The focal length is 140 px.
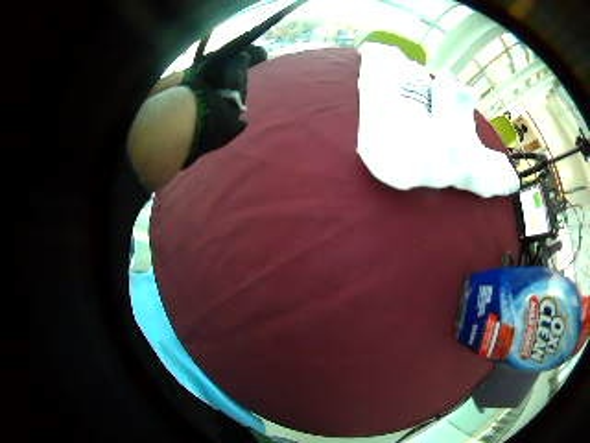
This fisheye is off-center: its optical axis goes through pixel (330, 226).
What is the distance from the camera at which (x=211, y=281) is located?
0.095 m

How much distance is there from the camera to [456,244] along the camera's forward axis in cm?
11.3

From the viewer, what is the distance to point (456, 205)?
121mm

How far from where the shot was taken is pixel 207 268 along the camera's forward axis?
0.097 metres

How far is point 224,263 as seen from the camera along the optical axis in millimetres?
100

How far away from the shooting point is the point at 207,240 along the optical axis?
0.103 metres

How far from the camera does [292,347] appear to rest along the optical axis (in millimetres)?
86

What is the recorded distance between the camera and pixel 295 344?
8.7 centimetres
